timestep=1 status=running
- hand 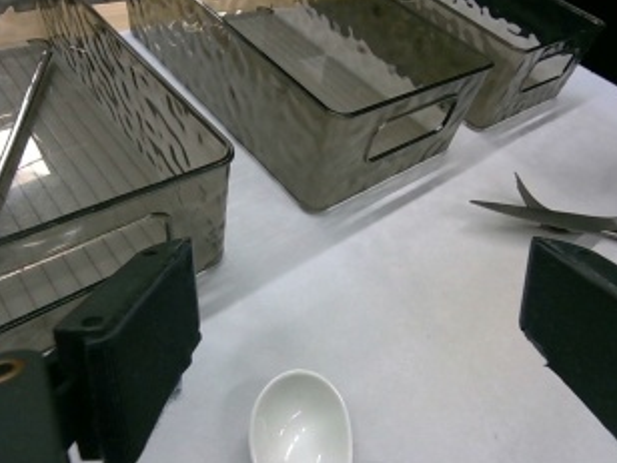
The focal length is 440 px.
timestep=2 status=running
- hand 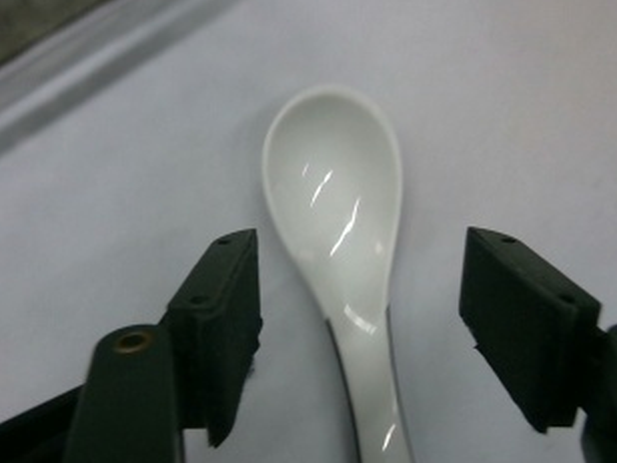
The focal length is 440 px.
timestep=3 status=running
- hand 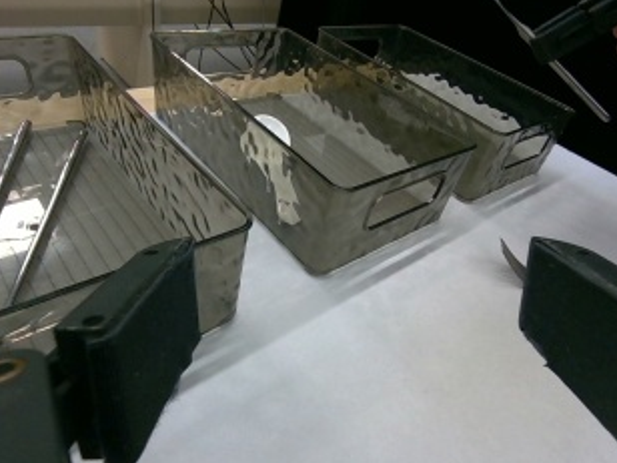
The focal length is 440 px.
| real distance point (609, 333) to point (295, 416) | 0.184 m. |
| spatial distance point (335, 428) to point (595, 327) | 0.178 m. |
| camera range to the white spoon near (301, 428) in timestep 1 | 0.188 m. |
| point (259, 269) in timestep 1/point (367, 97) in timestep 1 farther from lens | Point (367, 97) in timestep 1. |
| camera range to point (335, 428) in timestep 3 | 0.224 m. |
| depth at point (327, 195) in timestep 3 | 0.260 m. |
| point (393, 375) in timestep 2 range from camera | 0.136 m. |
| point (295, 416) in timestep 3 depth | 0.226 m. |
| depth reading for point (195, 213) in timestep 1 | 0.195 m. |
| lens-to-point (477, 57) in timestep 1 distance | 0.301 m. |
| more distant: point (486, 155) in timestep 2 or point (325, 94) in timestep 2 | Point (486, 155) in timestep 2. |
